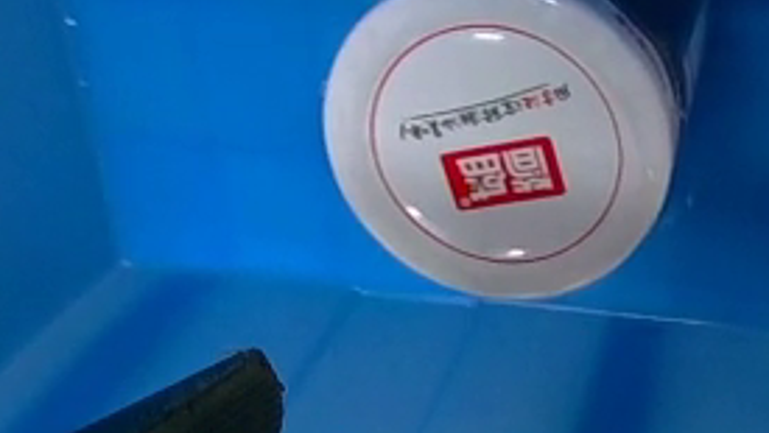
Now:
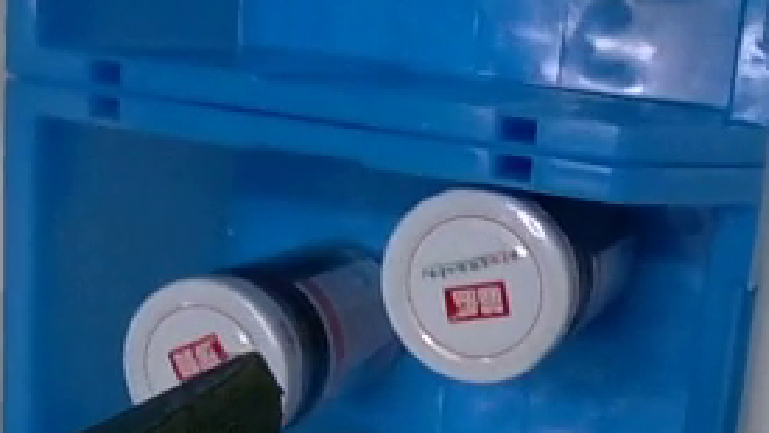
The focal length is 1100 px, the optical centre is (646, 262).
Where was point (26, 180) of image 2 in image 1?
out of view
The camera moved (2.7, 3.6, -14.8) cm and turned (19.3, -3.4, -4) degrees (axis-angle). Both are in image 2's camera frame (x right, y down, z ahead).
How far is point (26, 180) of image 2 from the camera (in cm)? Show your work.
Same point in image 1: out of view, so can't triangulate
Depth by eye ≈ 34.8 cm
